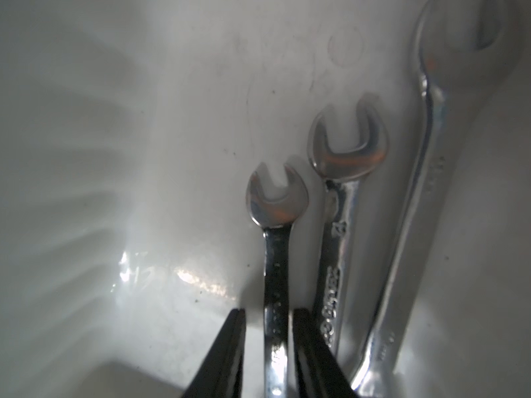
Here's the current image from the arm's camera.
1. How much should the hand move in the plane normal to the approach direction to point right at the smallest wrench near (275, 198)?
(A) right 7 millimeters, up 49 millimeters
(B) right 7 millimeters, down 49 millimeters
(A) right 7 millimeters, up 49 millimeters
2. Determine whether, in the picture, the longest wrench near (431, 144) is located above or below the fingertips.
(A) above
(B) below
(A) above
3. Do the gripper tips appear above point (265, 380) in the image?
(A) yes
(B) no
(A) yes
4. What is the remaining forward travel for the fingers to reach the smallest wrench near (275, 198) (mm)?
14 millimeters
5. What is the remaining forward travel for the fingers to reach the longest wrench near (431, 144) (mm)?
13 millimeters
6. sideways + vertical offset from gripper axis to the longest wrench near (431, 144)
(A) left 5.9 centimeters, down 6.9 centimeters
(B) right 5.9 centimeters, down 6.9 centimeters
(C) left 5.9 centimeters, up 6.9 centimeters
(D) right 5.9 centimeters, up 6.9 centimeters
(D) right 5.9 centimeters, up 6.9 centimeters
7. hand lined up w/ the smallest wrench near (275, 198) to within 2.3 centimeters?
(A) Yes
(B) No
(B) No
